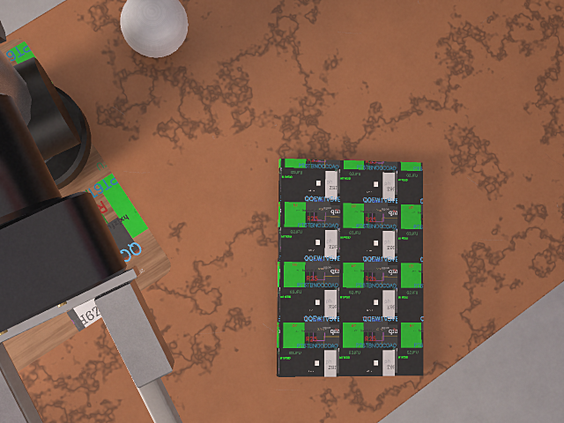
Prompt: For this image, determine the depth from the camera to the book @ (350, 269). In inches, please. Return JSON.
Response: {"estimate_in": 27.5}

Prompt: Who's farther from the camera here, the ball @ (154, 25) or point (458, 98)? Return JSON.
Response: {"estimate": "point (458, 98)"}

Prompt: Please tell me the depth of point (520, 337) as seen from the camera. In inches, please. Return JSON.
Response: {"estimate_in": 56.2}

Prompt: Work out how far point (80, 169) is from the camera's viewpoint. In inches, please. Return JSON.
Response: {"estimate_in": 26.4}

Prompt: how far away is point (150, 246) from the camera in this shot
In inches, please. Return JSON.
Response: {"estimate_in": 27.0}

